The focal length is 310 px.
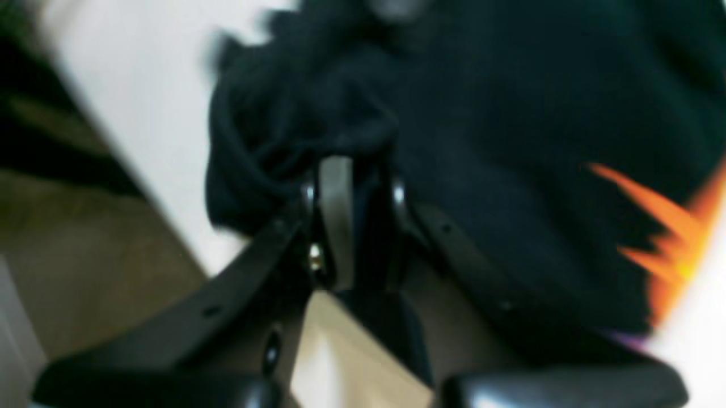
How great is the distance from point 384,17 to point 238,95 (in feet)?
0.21

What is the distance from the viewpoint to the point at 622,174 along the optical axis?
101 millimetres

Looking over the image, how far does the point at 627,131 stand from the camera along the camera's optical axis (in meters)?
0.10

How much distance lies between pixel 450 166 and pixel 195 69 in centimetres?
14.0

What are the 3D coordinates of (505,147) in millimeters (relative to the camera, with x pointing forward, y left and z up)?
(107, -49, 20)

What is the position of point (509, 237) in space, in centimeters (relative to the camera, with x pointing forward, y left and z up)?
(10.8, -5.0, -1.1)

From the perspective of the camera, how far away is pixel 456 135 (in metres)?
0.11

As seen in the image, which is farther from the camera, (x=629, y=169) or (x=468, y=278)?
(x=629, y=169)

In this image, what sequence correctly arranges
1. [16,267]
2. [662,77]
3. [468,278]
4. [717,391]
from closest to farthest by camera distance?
[468,278] < [662,77] < [717,391] < [16,267]

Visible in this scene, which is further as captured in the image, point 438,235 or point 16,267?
point 16,267

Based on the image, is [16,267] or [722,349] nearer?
[722,349]

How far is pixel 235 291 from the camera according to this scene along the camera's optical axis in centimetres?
6.1

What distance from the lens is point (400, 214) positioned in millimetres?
87

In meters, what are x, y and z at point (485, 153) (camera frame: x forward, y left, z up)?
(0.109, -0.043, 0.018)

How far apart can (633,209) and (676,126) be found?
1.11 inches

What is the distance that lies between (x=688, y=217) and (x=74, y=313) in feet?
4.54

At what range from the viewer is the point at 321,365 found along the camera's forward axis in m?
0.14

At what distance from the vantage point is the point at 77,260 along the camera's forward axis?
97.5cm

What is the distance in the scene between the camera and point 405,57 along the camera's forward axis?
0.12 m

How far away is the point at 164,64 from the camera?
0.535 feet

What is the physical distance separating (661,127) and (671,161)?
0.037ft

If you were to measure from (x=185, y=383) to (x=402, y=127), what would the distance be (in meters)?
0.10

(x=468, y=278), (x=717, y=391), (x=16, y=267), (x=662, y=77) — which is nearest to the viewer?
(x=468, y=278)
